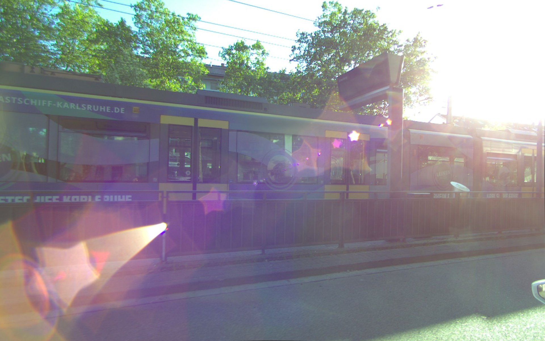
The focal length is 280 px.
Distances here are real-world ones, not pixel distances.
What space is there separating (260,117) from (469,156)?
8002 millimetres

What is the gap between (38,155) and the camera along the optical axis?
534cm

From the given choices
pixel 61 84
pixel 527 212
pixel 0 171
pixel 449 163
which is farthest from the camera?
pixel 449 163

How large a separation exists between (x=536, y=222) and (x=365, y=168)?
14.1ft

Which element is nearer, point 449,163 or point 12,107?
point 12,107

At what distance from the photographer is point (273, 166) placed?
7117 millimetres

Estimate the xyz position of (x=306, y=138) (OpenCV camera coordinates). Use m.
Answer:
(0.87, -0.88, 7.50)

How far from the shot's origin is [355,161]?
807cm

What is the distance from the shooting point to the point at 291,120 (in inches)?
288

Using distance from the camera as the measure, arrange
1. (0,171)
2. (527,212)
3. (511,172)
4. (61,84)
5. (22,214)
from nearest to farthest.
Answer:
(22,214), (0,171), (61,84), (527,212), (511,172)

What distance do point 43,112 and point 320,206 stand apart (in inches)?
217

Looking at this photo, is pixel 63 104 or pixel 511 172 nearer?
pixel 63 104

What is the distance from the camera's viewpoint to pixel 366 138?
824 centimetres

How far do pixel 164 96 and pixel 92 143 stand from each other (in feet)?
5.80

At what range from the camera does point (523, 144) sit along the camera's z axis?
11.1 m

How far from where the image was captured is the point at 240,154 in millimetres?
6865

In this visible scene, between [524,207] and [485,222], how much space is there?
1.45m

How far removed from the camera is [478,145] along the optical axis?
33.3 feet

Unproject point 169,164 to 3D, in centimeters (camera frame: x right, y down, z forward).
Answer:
(-234, -18, 620)

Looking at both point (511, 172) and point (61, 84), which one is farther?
point (511, 172)

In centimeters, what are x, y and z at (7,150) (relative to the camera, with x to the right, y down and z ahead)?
(-497, -39, 520)

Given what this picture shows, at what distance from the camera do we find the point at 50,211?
329 centimetres

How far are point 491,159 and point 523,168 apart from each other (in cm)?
191
